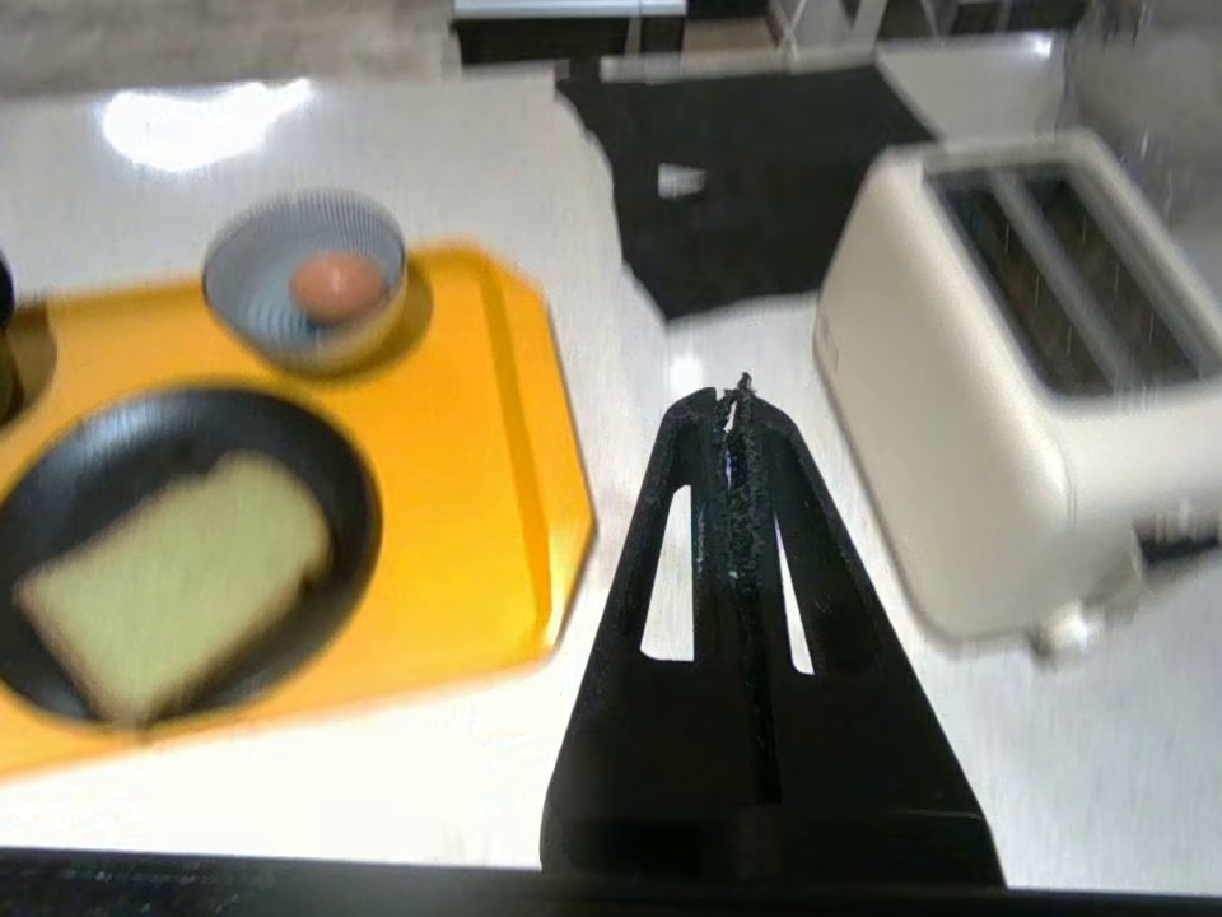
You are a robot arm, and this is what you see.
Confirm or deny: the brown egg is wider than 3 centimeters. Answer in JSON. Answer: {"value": true}
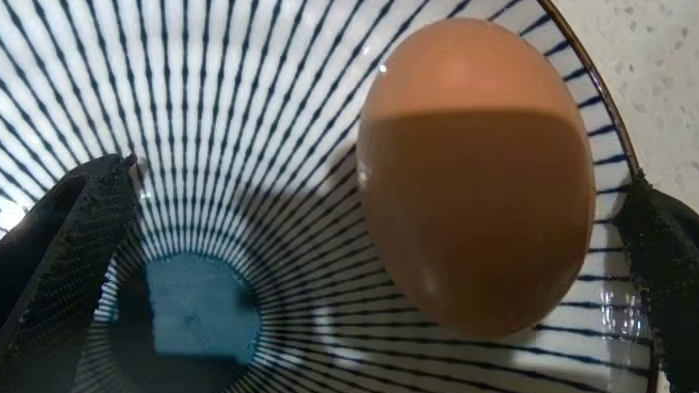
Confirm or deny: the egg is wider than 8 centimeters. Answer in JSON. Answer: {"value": false}
